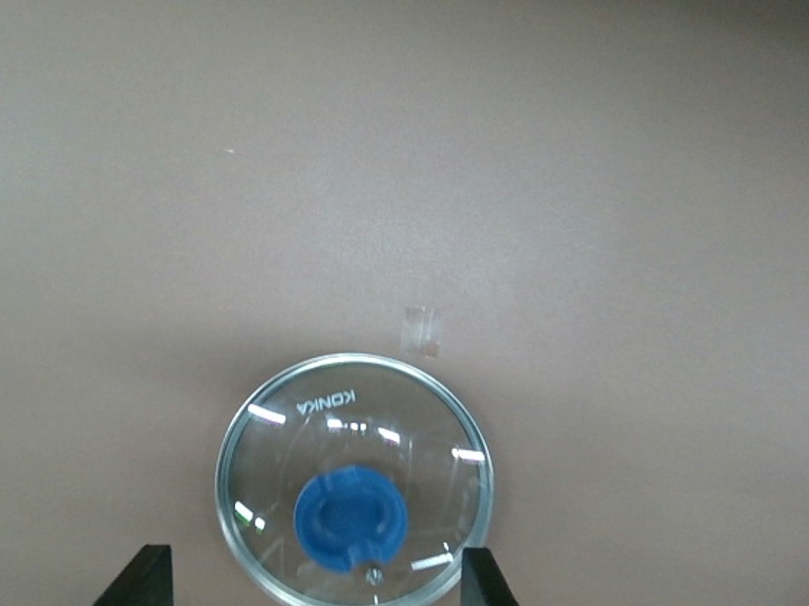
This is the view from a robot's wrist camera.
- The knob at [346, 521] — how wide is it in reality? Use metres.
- 0.061 m
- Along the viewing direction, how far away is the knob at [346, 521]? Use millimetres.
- 302 mm
